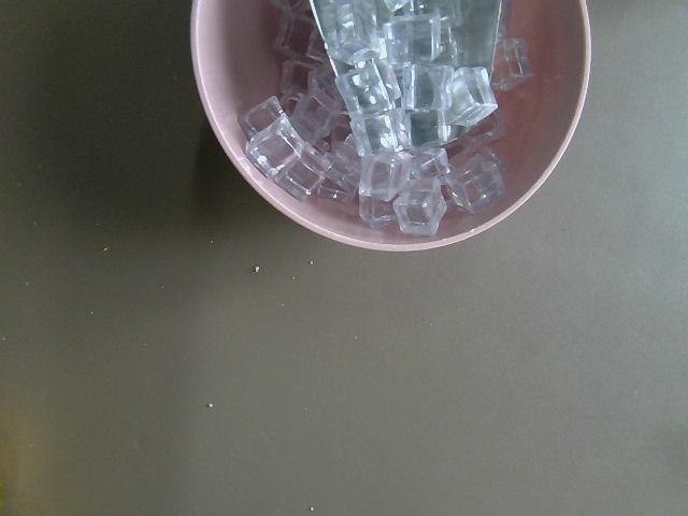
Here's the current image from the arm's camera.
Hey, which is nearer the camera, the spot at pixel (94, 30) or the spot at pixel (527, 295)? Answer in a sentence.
Of the spot at pixel (527, 295) and the spot at pixel (94, 30), the one nearer the lens is the spot at pixel (94, 30).
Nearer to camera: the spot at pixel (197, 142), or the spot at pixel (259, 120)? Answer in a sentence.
When the spot at pixel (197, 142) and the spot at pixel (259, 120) are compared by distance to the camera, the closer is the spot at pixel (259, 120).
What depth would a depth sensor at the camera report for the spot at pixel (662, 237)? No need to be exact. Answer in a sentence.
The spot at pixel (662, 237) is at a depth of 15 inches.
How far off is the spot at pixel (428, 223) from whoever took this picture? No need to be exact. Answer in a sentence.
Seen from the camera, the spot at pixel (428, 223) lies at a depth of 10 inches.
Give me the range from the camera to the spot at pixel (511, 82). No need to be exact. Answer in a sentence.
Seen from the camera, the spot at pixel (511, 82) lies at a depth of 12 inches.
